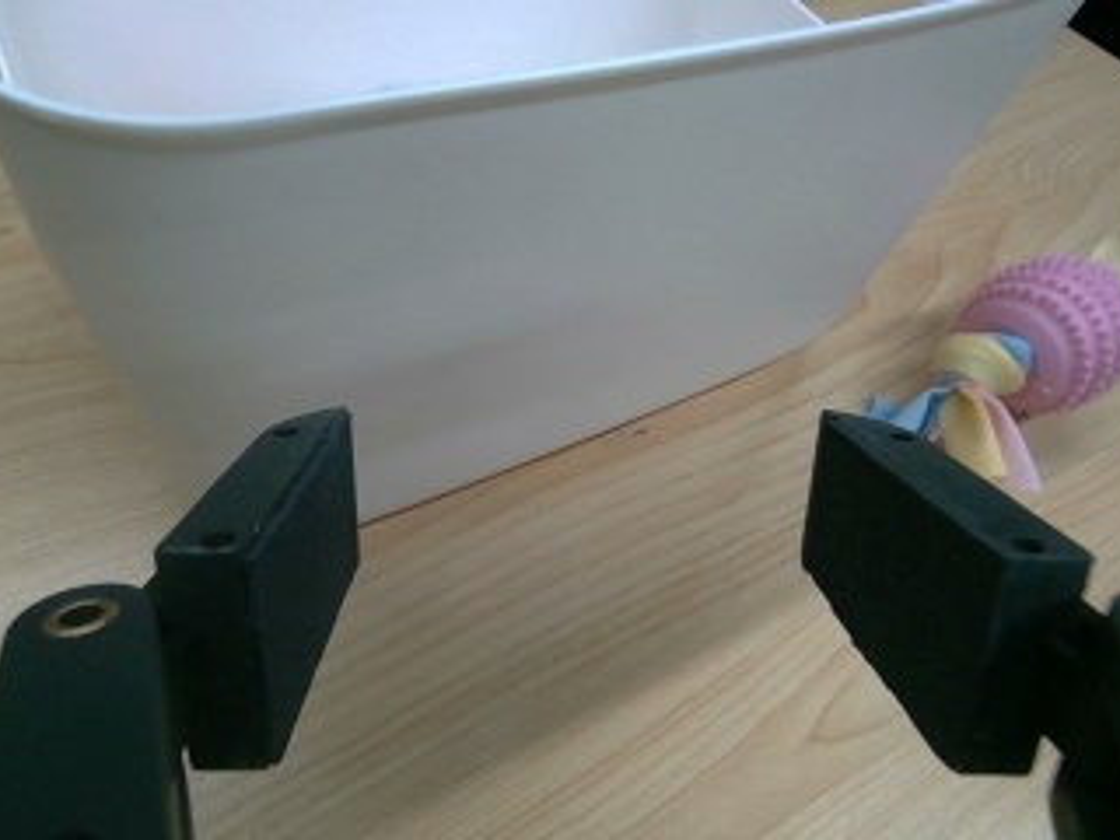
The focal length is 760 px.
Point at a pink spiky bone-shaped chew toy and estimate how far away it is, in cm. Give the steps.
Position in the image: (1044, 344)
Endpoints: (968, 305), (1089, 399)
Apparent size = sqrt((1089 - 968)**2 + (399 - 305)**2) = 153 px
Real size ~ 5.1 cm
Depth = focal length * real size / apparent size = 760 * 5.1 / 153 = 25.3 cm
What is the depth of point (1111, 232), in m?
0.375
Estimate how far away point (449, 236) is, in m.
0.134
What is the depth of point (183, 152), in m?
0.098
